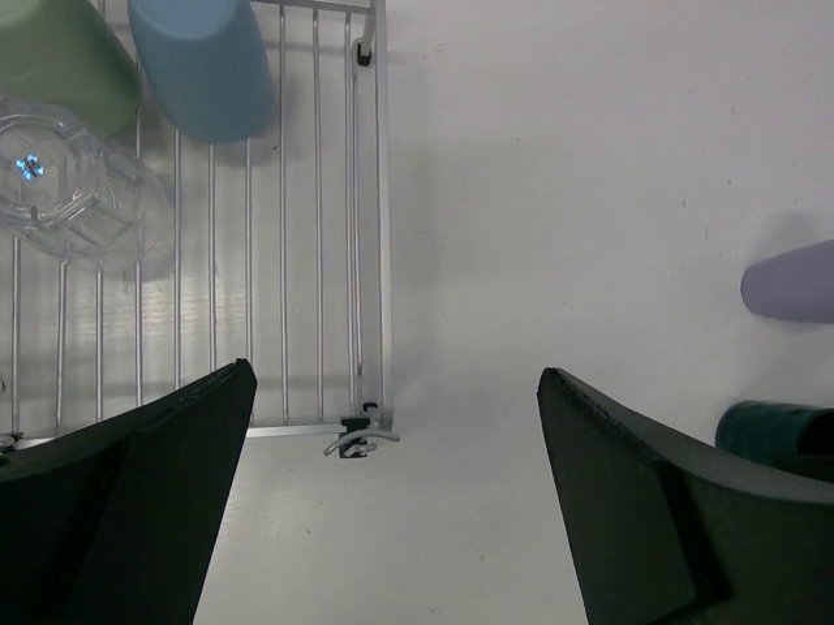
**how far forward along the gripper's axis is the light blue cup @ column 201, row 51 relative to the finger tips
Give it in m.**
around 0.188 metres

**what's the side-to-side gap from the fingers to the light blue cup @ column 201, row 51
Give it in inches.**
left: 4.2 inches

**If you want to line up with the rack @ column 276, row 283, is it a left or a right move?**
left

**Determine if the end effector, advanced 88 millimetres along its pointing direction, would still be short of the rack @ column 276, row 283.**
yes

